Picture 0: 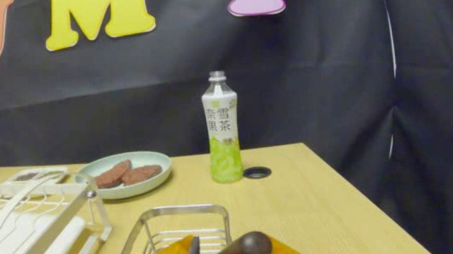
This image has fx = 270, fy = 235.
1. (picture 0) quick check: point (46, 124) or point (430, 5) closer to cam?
In the comparison between point (46, 124) and point (430, 5), the closer to the camera is point (430, 5).
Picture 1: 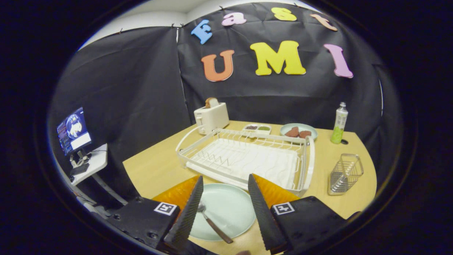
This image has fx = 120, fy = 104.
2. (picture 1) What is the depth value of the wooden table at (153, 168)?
The distance from the camera to the wooden table at (153, 168) is 38.0 cm.
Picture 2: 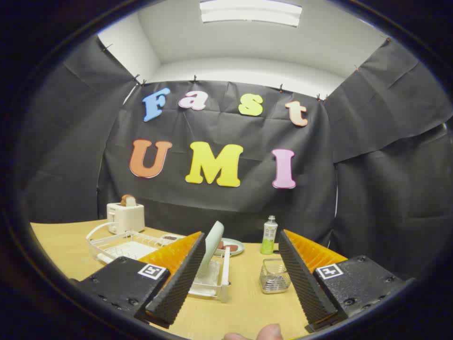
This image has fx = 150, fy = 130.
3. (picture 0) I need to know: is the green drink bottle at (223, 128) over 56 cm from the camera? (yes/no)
no
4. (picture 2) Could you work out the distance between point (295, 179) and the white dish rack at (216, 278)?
The distance separating point (295, 179) and the white dish rack at (216, 278) is roughly 85.2 cm.
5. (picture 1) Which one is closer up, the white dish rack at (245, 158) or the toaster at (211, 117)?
Of the toaster at (211, 117) and the white dish rack at (245, 158), the one nearer the lens is the white dish rack.
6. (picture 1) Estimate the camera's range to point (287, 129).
Point (287, 129) lies at roughly 61.4 cm from the camera.
